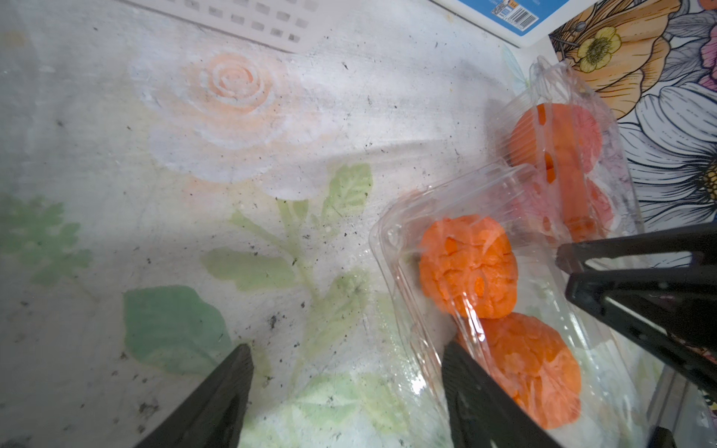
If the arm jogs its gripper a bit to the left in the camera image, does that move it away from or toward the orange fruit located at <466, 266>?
away from
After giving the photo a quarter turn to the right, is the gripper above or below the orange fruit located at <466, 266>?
above
